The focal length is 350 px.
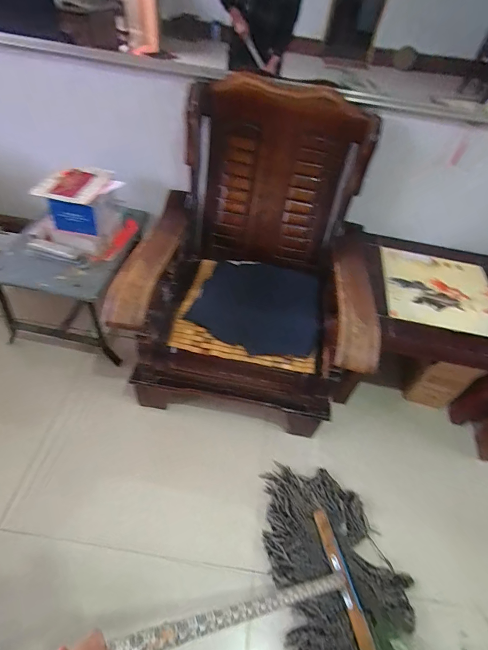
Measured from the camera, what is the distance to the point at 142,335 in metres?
1.117

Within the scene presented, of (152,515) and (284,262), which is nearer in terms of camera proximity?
(152,515)

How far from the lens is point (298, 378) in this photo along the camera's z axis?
1.178 meters

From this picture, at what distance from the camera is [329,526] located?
47.41 inches

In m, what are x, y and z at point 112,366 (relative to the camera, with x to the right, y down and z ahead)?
(-0.567, 0.179, 1.522)

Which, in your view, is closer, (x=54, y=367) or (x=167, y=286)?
(x=167, y=286)

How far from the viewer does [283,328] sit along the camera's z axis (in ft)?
4.288

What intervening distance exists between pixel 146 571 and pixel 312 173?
4.722 ft

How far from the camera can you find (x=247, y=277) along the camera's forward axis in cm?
139.3

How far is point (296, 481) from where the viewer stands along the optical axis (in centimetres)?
129.6

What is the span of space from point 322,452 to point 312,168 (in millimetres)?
1079

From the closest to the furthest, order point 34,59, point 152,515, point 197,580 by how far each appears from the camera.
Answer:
point 197,580
point 152,515
point 34,59

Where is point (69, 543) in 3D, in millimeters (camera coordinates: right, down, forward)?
(-536, 672, 1082)

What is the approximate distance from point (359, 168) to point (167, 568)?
145.6 centimetres

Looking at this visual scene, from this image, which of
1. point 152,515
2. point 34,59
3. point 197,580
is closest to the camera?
point 197,580

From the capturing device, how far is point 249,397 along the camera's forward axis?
50.28 inches

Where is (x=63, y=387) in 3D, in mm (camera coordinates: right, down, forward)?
(-754, 262, 1470)

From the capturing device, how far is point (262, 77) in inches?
46.31

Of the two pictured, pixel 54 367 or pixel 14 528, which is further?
pixel 54 367

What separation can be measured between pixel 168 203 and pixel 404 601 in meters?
1.543

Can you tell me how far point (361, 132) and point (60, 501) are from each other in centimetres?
161.4

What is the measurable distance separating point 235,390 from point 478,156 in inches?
48.81

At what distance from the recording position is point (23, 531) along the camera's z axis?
1.111 meters
